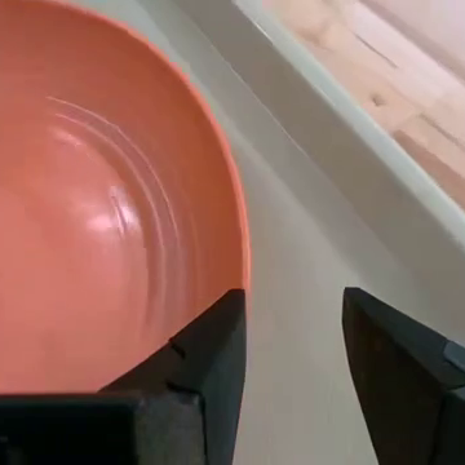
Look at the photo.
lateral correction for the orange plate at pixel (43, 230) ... left
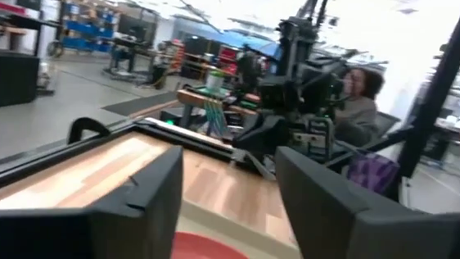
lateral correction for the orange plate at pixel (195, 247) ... left
